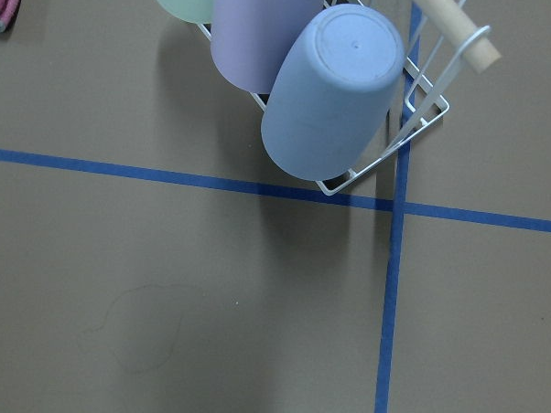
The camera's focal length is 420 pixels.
Prompt: Estimate the distance from the camera to the spot at (351, 330).
Response: 34.7 cm

Prompt: Estimate the distance from the camera to the spot at (318, 159).
Response: 26.6 cm

Prompt: Estimate the distance from the camera to the spot at (40, 221).
Response: 36.2 cm

Prompt: Estimate the distance from the camera to the spot at (247, 268).
Response: 35.6 cm

Prompt: Estimate the distance from the camera to the spot at (307, 329).
Response: 34.7 cm

